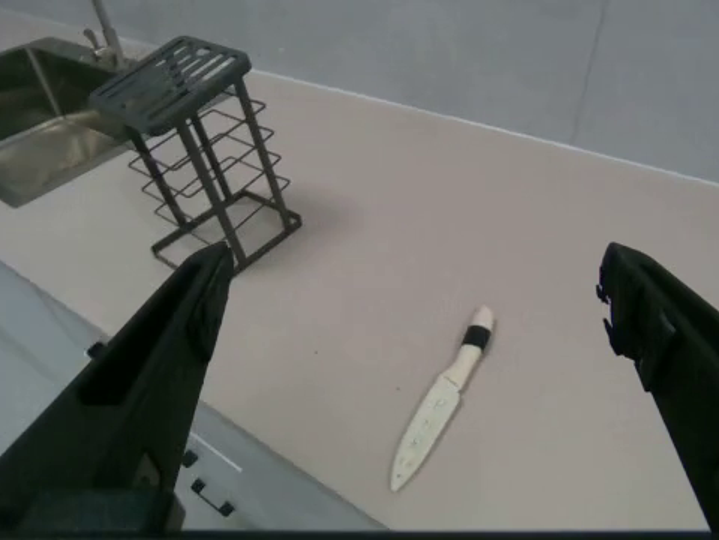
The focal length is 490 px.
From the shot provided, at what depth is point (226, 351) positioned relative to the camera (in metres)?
0.494

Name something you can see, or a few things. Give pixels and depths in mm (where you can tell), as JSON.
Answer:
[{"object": "knife", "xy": [444, 405], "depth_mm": 422}, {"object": "rack", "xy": [198, 150]}]

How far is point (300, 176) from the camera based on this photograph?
0.711m

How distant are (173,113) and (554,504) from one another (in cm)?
44.9

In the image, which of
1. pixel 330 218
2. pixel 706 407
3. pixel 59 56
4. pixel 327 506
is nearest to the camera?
pixel 706 407

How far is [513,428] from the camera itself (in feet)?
1.337

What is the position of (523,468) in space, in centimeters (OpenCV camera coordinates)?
(13.3, 16.0, 38.3)

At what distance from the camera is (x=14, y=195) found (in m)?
0.747

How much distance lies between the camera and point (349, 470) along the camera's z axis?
39.7 centimetres

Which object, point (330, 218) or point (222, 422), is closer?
point (222, 422)

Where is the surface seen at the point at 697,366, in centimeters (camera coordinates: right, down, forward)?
(6.1, 1.7, 8.4)

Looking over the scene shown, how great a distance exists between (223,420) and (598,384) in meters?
0.341

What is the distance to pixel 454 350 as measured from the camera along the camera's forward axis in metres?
0.471

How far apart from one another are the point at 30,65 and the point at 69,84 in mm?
83

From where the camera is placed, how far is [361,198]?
25.98 inches

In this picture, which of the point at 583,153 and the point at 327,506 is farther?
the point at 583,153

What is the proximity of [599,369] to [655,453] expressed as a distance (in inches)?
3.30

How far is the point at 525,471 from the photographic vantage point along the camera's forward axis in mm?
381
